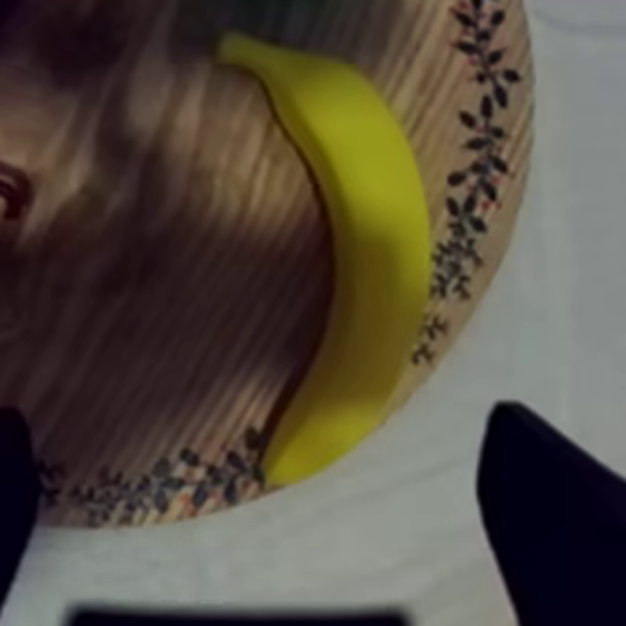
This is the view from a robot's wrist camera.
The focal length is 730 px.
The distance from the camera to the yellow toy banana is twenty-two centimetres.
